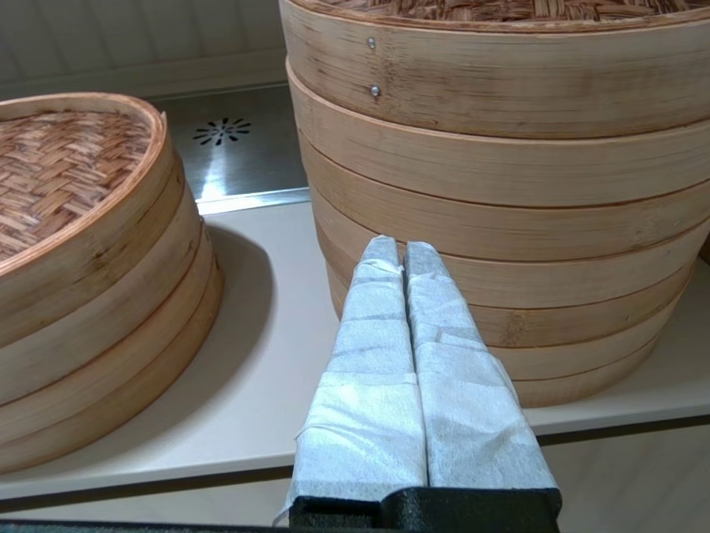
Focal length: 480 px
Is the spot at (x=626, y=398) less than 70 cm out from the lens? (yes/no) Yes
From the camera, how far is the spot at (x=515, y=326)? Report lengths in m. 0.262 m
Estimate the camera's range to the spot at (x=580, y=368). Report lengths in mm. 291 mm
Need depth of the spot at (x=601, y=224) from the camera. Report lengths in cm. 21.8 cm
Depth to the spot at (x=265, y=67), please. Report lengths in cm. 76.4 cm
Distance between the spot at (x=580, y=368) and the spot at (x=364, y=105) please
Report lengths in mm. 205 mm
